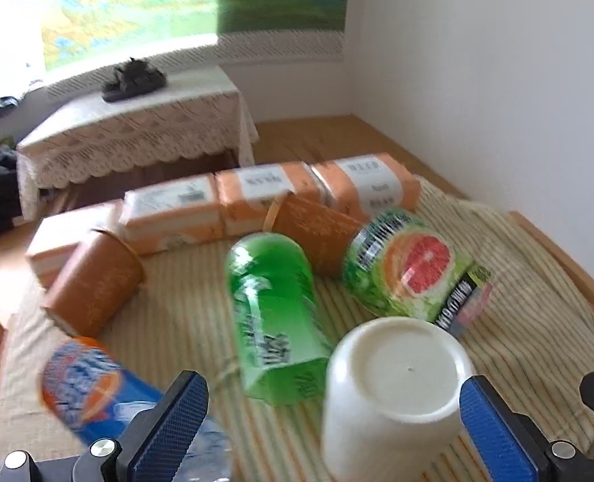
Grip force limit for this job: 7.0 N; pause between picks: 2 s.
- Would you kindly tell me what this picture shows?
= It shows a gripper reaching over a striped cloth that holds colorful containers, brown cups and a row of boxes, with a lace-covered table in the background.
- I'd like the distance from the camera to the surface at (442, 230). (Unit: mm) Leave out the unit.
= 386
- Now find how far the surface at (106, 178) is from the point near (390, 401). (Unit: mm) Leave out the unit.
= 1273
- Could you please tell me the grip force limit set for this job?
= The grip force limit is 7.0 N.
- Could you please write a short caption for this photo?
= Colorful containers and orange-and-white boxes sit on a striped cloth in front of a robotic gripper.
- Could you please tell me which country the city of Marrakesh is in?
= Morocco
